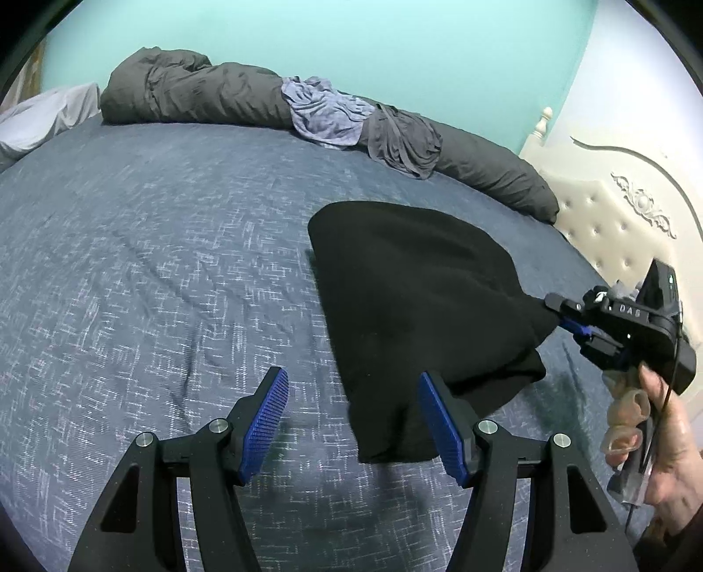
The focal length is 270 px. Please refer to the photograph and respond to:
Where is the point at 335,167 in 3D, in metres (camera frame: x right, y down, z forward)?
(-0.033, -0.280, 0.531)

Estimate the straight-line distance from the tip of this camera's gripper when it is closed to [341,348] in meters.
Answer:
0.068

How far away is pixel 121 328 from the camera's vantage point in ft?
0.485

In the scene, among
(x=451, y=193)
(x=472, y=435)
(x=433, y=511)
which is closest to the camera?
(x=472, y=435)

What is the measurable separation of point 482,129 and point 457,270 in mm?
1242

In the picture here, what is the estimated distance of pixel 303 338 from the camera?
0.686 ft

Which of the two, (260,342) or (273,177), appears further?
(273,177)

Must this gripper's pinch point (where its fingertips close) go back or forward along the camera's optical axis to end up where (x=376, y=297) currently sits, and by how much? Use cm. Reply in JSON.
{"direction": "forward", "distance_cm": 5.2}

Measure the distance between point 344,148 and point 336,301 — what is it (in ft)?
2.024

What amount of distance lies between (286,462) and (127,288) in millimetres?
189

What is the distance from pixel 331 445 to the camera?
0.163 meters

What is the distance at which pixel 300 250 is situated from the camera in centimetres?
28.4

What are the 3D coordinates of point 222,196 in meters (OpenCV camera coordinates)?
(-0.174, -0.137, 0.314)

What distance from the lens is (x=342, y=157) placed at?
23.91 inches

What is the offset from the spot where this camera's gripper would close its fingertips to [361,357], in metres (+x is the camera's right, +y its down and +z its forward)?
(0.007, 0.005, 0.049)

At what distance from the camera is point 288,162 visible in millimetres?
469

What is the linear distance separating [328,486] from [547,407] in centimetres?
27.8

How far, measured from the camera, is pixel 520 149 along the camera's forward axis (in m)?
1.078

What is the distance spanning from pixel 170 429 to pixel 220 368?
0.057 metres

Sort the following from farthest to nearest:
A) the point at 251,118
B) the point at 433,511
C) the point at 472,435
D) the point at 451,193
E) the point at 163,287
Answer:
the point at 451,193
the point at 251,118
the point at 163,287
the point at 433,511
the point at 472,435

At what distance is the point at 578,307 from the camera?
0.609ft

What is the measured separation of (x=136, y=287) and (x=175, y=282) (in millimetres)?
37

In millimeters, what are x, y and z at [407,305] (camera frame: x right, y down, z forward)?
(37, 5, 178)

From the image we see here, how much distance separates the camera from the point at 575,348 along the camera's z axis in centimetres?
36.1

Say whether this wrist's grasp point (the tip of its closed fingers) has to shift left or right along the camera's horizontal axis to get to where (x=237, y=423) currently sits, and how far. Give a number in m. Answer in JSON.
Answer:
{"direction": "left", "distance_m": 0.036}

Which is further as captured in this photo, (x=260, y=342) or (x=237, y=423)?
(x=260, y=342)
